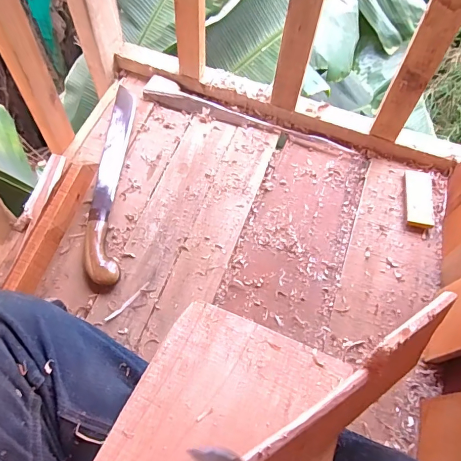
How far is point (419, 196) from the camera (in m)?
0.73
